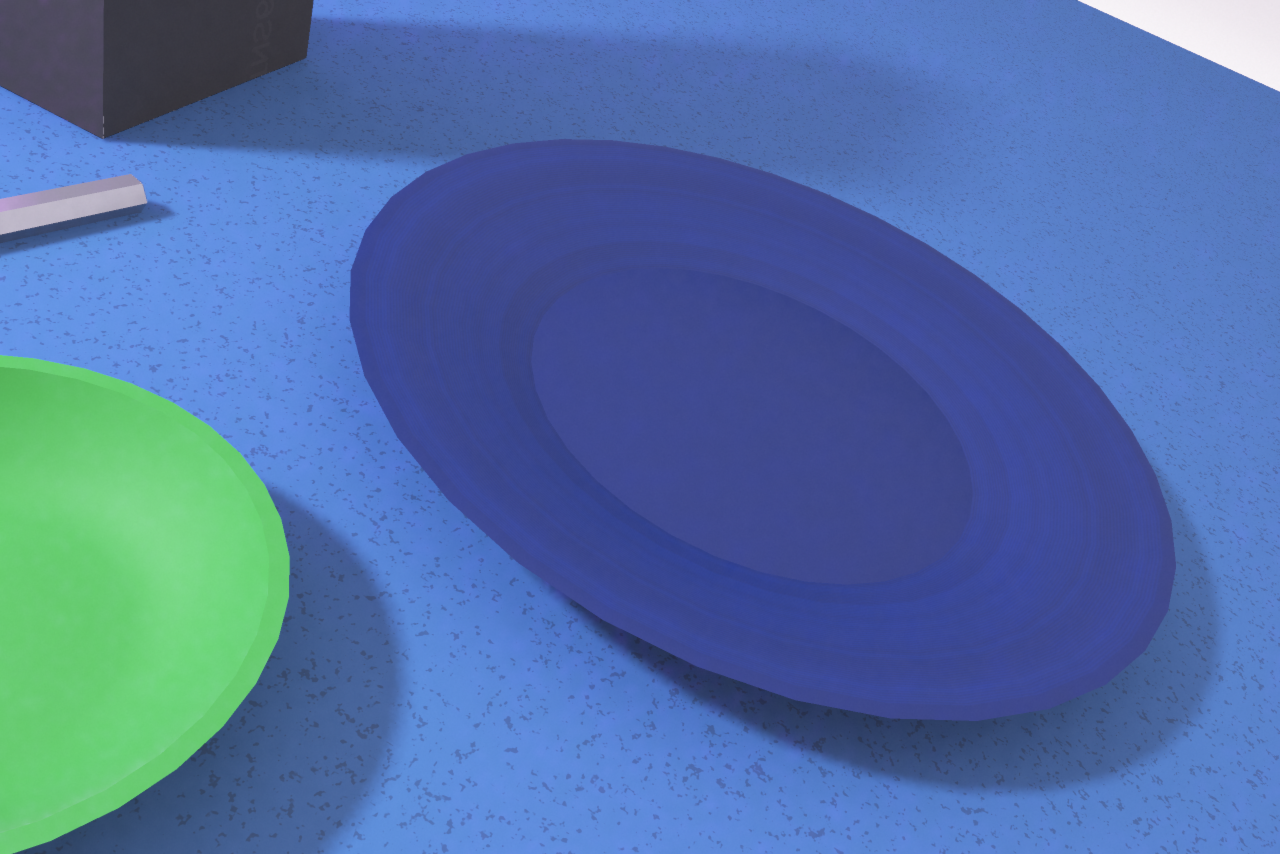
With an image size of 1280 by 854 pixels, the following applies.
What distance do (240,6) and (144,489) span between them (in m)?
0.168

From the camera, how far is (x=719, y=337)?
0.284 meters

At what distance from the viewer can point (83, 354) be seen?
0.708 ft

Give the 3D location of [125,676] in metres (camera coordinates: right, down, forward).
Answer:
(-0.076, 0.037, 0.163)

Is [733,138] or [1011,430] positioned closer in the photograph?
[1011,430]

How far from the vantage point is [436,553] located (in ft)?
0.674

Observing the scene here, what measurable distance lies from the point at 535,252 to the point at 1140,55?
0.555 m

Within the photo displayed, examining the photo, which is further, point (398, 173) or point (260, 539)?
point (398, 173)

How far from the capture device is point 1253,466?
328 millimetres

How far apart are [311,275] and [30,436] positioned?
8.6 centimetres

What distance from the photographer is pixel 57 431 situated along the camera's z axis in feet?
0.606

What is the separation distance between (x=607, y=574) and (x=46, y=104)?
0.192 metres

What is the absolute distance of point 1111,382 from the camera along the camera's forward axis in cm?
34.1

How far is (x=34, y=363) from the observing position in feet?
0.605

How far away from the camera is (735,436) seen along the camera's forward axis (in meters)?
0.254

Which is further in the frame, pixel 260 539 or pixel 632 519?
pixel 632 519

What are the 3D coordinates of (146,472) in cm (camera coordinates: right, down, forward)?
(-8.2, 0.8, 18.5)
